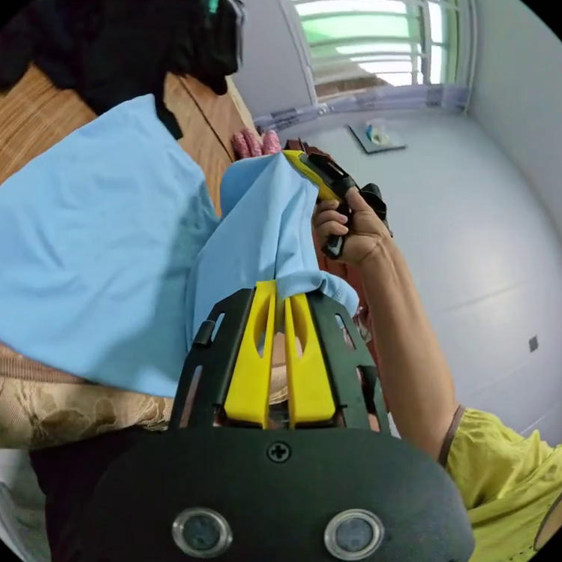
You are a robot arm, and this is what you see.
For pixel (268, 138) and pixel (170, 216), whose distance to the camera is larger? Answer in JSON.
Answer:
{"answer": "pixel (268, 138)"}
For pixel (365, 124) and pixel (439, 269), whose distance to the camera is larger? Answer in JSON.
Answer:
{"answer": "pixel (365, 124)"}
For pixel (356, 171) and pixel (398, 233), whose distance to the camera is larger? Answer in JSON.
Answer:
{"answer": "pixel (356, 171)"}
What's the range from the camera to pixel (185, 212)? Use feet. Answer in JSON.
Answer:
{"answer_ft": 1.1}
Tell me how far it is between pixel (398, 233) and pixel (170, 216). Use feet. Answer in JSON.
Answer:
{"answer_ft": 6.2}
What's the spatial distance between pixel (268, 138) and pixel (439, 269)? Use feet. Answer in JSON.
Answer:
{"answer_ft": 5.6}
